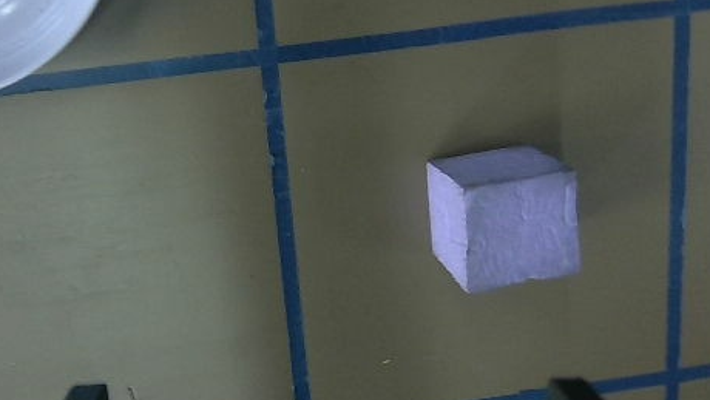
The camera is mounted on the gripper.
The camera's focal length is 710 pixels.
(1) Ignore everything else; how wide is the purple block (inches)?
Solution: Approx. 3 in.
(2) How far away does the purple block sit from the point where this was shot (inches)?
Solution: Approx. 14 in.
